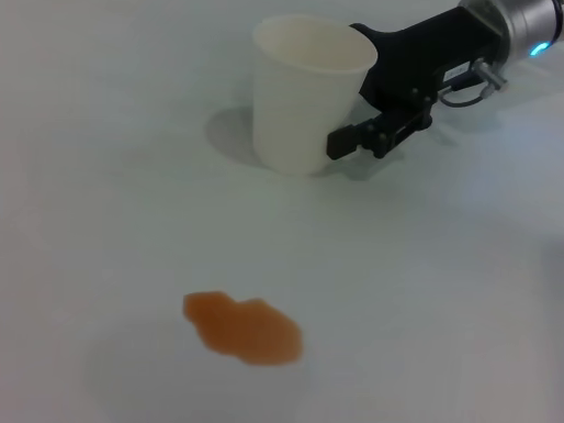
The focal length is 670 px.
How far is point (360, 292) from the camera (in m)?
0.355
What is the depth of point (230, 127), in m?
0.453
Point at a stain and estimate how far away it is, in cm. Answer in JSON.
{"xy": [248, 330], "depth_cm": 32.2}
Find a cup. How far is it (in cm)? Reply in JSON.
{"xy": [312, 43], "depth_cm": 42.5}
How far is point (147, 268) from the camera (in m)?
0.342
